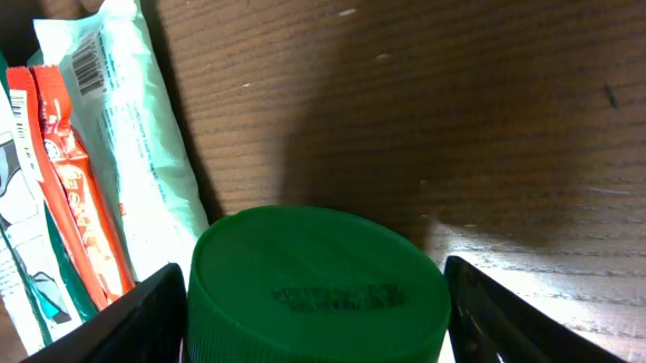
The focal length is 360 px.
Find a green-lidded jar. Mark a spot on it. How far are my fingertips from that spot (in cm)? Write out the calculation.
Where the fingertips would meet: at (306, 293), depth ≈ 9.5 cm
Green-lidded jar: at (316, 290), depth ≈ 7.7 cm
Forward = object depth - fingertip depth = 7.7 - 9.5 = -1.8 cm
Right of the fingertips ≈ 0.2 cm
Down from the fingertips ≈ -0.7 cm
Straight-line distance = sqrt(forward^2 + right^2 + down^2) = sqrt((-1.8)^2 + 0.2^2 + (-0.7)^2) = 1.9 cm
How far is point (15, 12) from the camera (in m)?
0.182
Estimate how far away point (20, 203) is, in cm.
15.5
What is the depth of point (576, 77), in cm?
9.2
